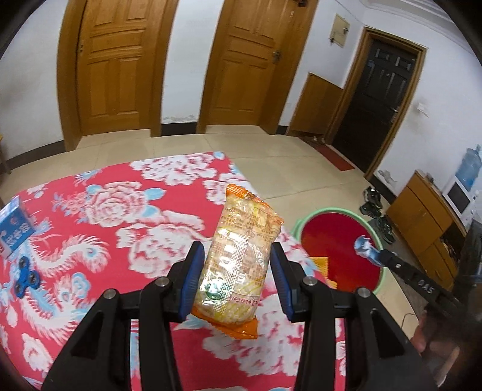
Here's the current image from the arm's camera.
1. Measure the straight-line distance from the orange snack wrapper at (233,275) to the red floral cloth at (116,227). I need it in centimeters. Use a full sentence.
The orange snack wrapper at (233,275) and the red floral cloth at (116,227) sit about 22.6 cm from each other.
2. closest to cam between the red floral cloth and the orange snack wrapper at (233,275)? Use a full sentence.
Looking at the red floral cloth and the orange snack wrapper at (233,275), the camera sits closer to the orange snack wrapper.
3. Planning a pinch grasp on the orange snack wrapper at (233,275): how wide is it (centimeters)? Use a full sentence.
To fit around the orange snack wrapper at (233,275), the fingers should spread 3.9 cm.
